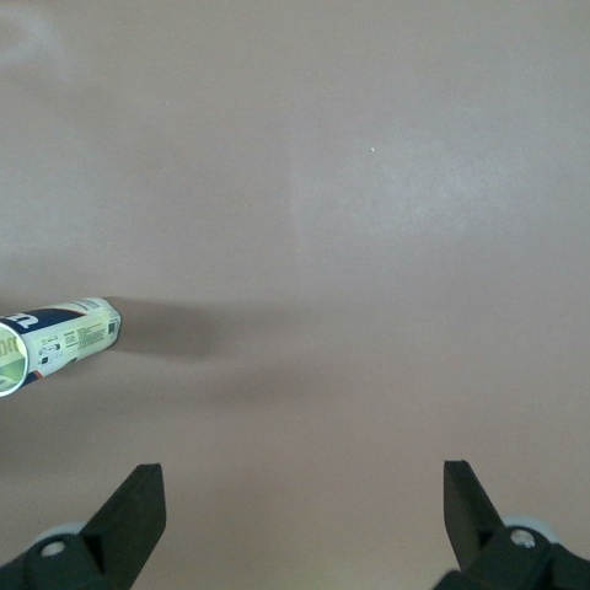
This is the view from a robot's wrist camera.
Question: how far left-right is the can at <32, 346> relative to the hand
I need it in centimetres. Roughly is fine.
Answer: Left by 28 centimetres.

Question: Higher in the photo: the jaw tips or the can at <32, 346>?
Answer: The can at <32, 346>.

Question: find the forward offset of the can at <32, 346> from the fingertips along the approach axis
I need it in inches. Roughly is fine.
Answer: 12 inches.

